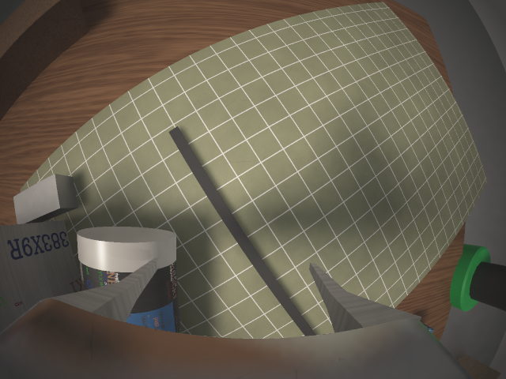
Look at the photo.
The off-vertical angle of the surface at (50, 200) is 90°.
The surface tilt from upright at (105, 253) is 84°.
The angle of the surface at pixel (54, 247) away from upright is 0°.
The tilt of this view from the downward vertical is 7°.
